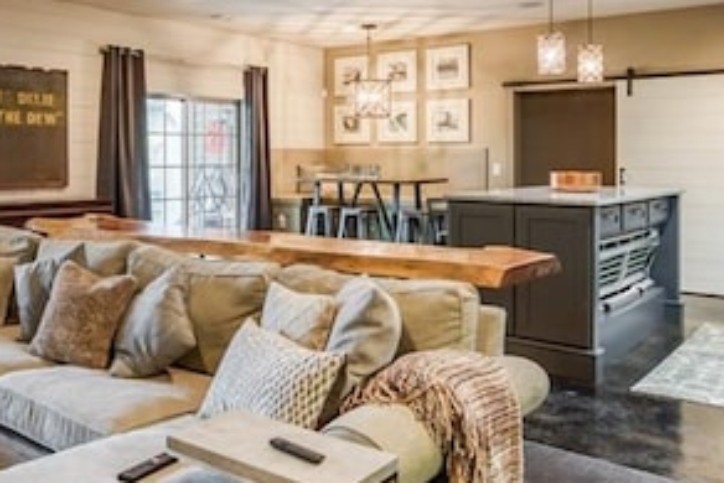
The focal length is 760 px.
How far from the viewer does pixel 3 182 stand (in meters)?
6.07

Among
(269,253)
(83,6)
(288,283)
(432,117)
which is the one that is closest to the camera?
(288,283)

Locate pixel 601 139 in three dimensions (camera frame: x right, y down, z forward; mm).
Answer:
(2503, -1134, 8837)

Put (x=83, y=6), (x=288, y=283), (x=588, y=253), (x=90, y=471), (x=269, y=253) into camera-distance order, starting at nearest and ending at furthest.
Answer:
1. (x=90, y=471)
2. (x=288, y=283)
3. (x=269, y=253)
4. (x=588, y=253)
5. (x=83, y=6)

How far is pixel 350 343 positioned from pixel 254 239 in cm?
160

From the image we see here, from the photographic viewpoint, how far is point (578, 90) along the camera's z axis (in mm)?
8807

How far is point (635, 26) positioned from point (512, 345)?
4.59 m

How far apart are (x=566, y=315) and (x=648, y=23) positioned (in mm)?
4511

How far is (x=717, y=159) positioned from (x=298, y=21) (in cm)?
426

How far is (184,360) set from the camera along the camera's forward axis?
3.04 m

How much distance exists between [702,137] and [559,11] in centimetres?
182

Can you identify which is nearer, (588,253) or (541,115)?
(588,253)

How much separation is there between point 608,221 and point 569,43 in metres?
4.07

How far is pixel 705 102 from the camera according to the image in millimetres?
8035

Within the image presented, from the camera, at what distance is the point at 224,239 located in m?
3.71

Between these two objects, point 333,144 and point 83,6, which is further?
point 333,144

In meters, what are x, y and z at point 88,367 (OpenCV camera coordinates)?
(-1.10, 0.51, 2.97)

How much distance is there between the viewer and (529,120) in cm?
903

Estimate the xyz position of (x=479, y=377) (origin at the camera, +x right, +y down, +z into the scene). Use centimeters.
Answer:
(31, 37, 227)

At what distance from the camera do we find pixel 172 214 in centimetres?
805

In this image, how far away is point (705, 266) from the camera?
26.7 feet

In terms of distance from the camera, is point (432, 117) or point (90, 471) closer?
point (90, 471)

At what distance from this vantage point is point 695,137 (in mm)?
8102
